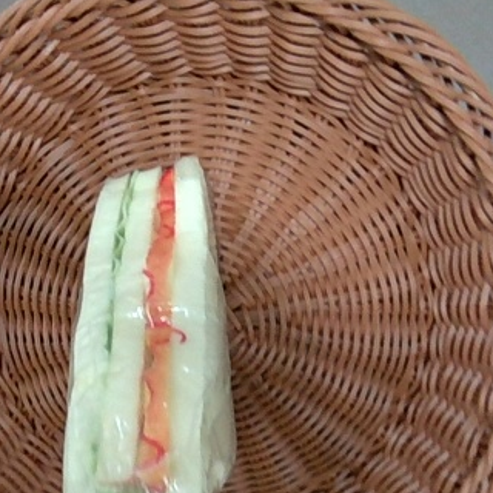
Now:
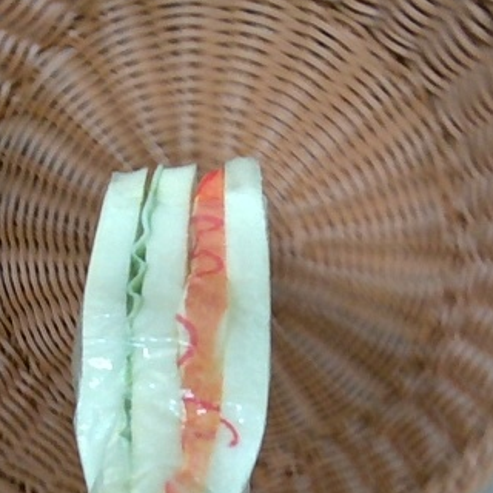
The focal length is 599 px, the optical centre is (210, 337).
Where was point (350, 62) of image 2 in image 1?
[325, 149]
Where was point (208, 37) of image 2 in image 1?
[196, 130]
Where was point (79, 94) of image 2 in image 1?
[79, 181]
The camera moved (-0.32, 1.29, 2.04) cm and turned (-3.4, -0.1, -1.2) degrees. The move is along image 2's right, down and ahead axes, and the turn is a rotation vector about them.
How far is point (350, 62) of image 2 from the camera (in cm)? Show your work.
In image 1: (325, 149)
Lens distortion: small
Corrected for the turn = (325, 149) rotated by (3.4, 0.1, 1.2) degrees = (333, 112)
Parallax in y = 112 - 62 = 50 px
Pixels from centre = 112 - 337 = -225 px
Depth = (focal length * move down - pixels from centre * move ahead) / parallax = (599 * 1.29 - (-225) * 2.04) / 50 = (772.71 - (-459)) / 50 = 1231.71 / 50 = 24.6 cm
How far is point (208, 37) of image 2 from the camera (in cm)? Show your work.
In image 1: (196, 130)
Lens distortion: small
Corrected for the turn = (196, 130) rotated by (3.4, 0.1, 1.2) degrees = (202, 89)
Parallax in y = 89 - 37 = 52 px
Pixels from centre = 89 - 337 = -248 px
Depth = (focal length * move down - pixels from centre * move ahead) / parallax = (599 * 1.29 - (-248) * 2.04) / 52 = (772.71 - (-505.92)) / 52 = 1278.63 / 52 = 24.6 cm
